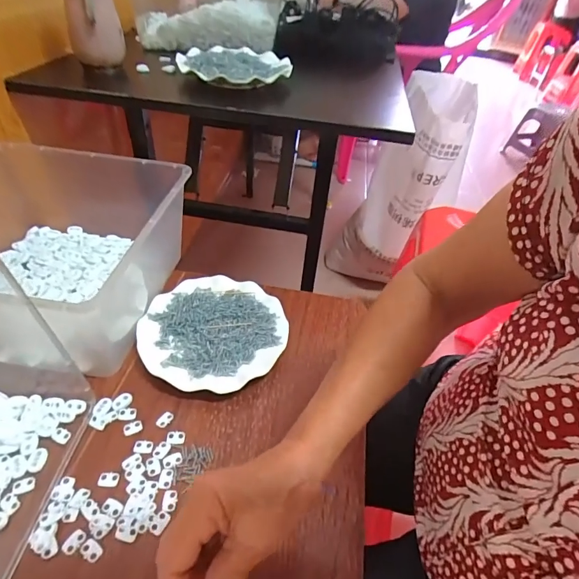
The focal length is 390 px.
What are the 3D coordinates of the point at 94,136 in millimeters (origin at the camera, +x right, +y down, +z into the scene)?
(-312, -245, 630)

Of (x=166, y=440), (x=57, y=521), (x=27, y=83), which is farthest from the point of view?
(x=27, y=83)

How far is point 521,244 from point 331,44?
0.80 m

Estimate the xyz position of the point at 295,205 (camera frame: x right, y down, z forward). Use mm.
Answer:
(26, -365, 1703)

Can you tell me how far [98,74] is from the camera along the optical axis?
25.47 inches

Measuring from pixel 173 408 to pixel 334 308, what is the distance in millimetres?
266

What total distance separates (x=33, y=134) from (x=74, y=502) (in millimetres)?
565

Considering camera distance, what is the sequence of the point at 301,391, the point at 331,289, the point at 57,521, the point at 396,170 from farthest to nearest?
1. the point at 331,289
2. the point at 396,170
3. the point at 301,391
4. the point at 57,521

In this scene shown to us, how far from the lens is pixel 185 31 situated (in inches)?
29.53

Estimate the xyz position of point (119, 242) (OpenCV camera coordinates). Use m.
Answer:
(-0.275, -0.076, 0.637)

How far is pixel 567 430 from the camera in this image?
21.2 centimetres

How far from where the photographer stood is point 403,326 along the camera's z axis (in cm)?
32.6

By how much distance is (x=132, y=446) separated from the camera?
0.41m

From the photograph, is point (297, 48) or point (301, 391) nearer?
point (301, 391)

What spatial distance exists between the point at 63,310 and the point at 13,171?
394 millimetres

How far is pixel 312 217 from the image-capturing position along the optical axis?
31.06 inches

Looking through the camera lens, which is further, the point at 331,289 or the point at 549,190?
the point at 331,289

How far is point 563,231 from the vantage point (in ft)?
0.74

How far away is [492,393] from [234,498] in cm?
20.7

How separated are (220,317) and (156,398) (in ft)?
0.43

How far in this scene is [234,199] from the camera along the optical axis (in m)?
1.94

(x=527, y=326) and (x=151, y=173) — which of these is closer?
(x=527, y=326)

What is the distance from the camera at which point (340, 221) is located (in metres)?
2.19
